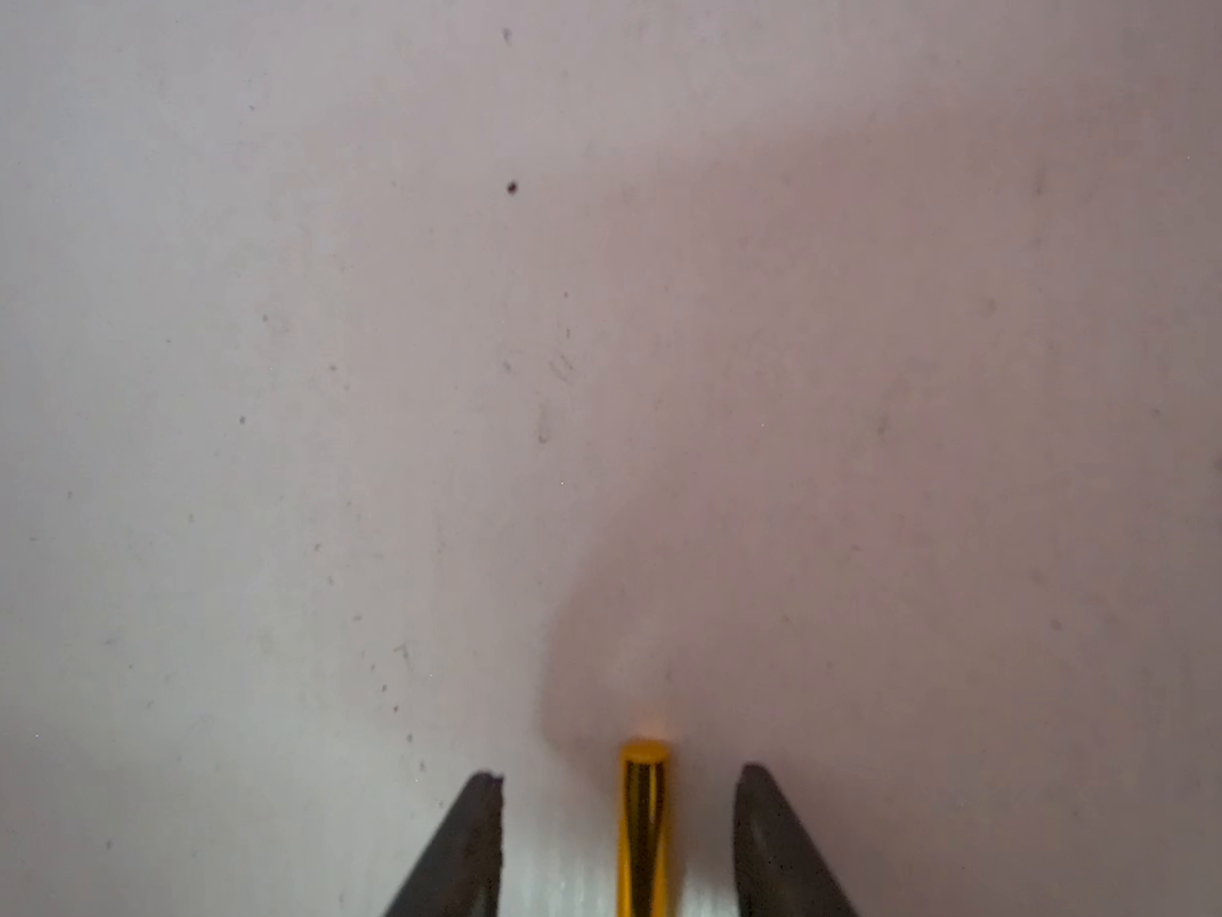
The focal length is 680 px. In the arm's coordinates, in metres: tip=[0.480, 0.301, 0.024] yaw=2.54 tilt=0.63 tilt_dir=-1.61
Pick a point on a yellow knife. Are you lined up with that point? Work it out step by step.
Yellow knife: pixel (643, 864)
Spot straight below the gripper: (646, 784)
Gap right in the image ≈ -0.001 m
Gap up in the image ≈ -0.011 m
Image right, in the arm's axes = (cos(yaw), sin(yaw)) = (cos(2.54), sin(2.54)) = (-0.824, 0.566)
Image up, in the arm's axes = (-sin(yaw), cos(yaw)) = (-0.566, -0.824)
Move = gap right · image right + gap up · image up = -0.001 · (-0.824, 0.566) + (-0.011) · (-0.566, -0.824) = (0.007, 0.008) m
New position = tip + move = (0.480, 0.301) + (0.007, 0.008) = (0.487, 0.309) m
Length of the move = √(0.007² + 0.008²) = 0.011 m
Lined up (within 0.02 m)? 0.011 < 0.02, so yes
